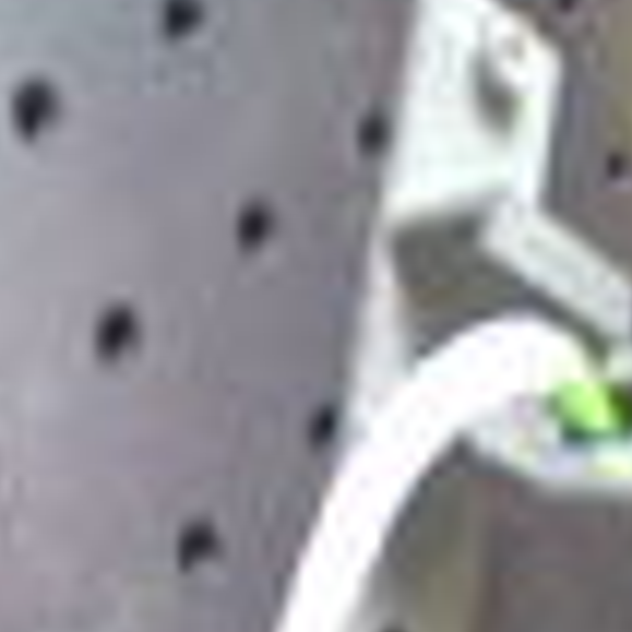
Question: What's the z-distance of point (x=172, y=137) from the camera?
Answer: about 168 millimeters

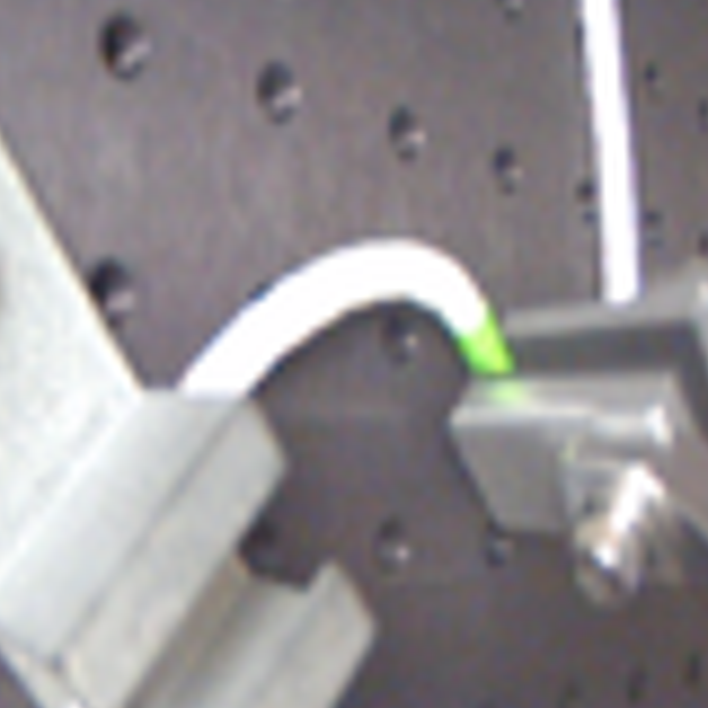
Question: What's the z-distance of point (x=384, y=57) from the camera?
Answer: about 144 millimeters

